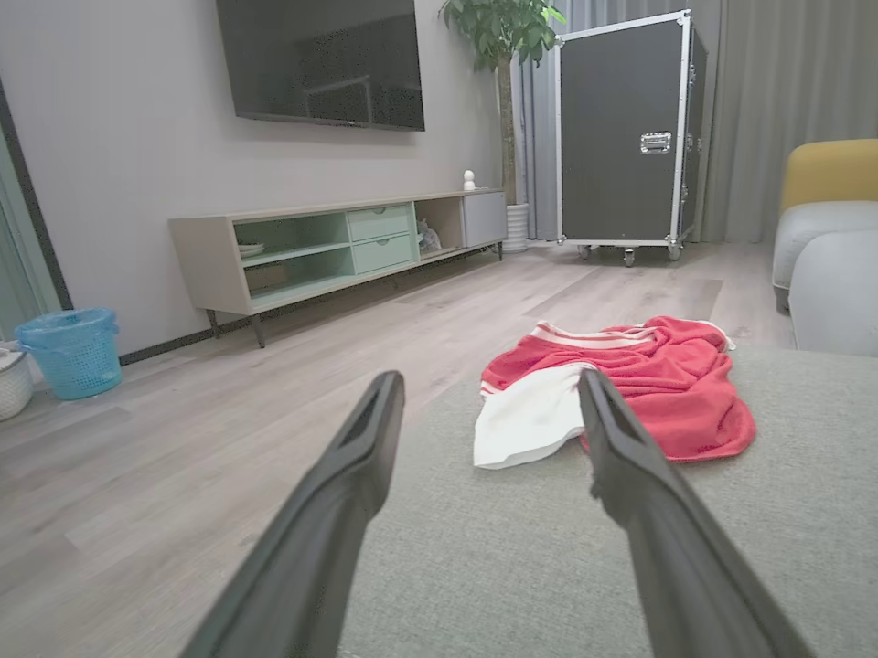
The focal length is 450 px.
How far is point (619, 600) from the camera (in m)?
0.22
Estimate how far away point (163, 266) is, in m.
1.72
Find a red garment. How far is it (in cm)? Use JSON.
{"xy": [665, 362], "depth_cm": 36.1}
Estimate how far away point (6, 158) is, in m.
1.29
